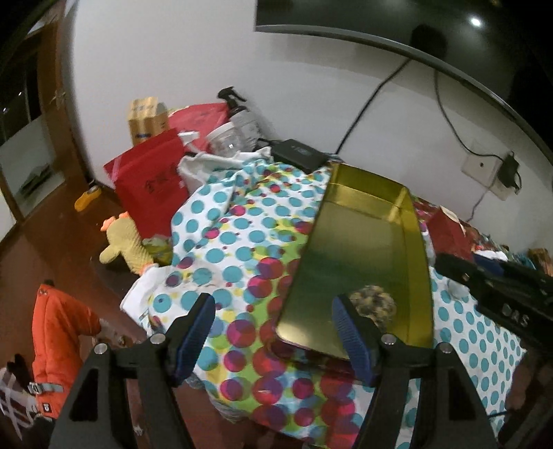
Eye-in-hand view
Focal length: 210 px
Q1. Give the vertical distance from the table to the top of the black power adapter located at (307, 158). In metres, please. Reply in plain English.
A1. The top of the black power adapter located at (307, 158) is 0.032 m above the table.

